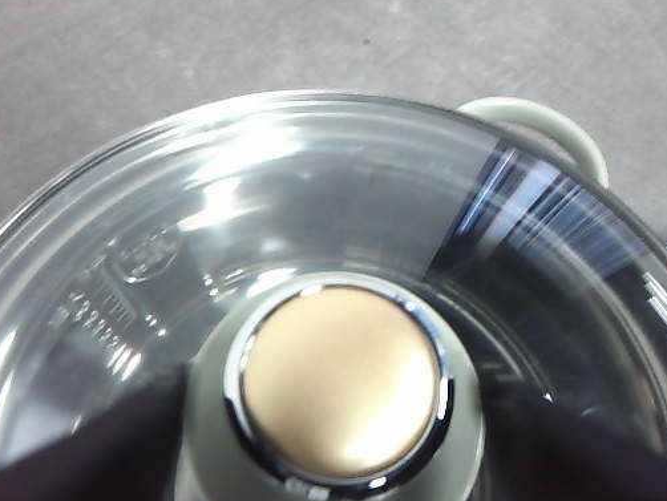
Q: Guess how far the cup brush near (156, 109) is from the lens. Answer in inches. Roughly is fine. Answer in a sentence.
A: This photo doesn't show any cup brush.
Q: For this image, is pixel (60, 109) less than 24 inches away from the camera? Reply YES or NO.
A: YES
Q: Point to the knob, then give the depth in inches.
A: (342, 398), 5 inches
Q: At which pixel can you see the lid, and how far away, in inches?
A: (300, 205), 9 inches
